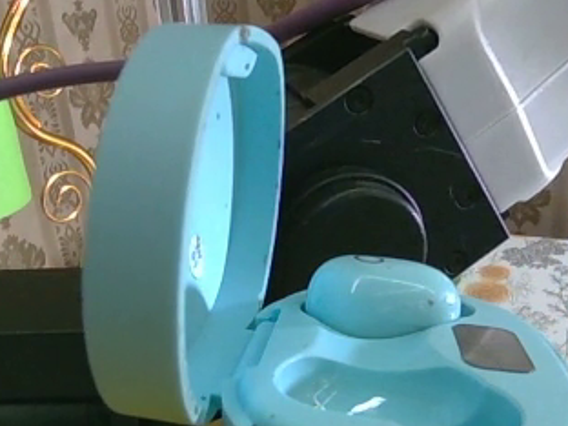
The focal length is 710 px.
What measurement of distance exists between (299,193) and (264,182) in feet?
0.16

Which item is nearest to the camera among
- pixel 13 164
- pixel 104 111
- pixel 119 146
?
pixel 119 146

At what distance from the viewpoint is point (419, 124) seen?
0.523ft

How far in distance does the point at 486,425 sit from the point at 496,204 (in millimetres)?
110

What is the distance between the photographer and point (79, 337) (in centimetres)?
17.3

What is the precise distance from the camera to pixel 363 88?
0.513 feet

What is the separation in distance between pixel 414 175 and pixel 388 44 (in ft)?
0.10

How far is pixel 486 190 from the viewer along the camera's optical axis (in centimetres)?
16.9

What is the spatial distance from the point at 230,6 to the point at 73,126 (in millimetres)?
231

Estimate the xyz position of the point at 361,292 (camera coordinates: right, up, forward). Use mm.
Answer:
(10, -10, 89)

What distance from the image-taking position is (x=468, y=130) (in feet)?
0.54

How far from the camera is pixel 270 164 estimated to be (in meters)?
0.11

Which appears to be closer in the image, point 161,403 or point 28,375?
point 161,403

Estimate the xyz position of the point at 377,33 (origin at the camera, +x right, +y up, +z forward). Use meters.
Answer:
(0.023, 0.044, 0.174)

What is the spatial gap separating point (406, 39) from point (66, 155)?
24.36 inches

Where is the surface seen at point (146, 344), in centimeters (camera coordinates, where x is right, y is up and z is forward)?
(-1.3, -1.2, 6.9)

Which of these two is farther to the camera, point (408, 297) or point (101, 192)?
point (408, 297)

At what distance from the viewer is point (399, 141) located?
16.0cm

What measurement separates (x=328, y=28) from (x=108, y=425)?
0.380 feet

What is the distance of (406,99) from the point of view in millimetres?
157

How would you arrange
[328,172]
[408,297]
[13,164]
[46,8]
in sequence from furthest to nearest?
[46,8] > [13,164] > [328,172] > [408,297]

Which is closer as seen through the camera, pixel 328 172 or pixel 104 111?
pixel 328 172

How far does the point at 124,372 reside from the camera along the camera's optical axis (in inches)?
2.84
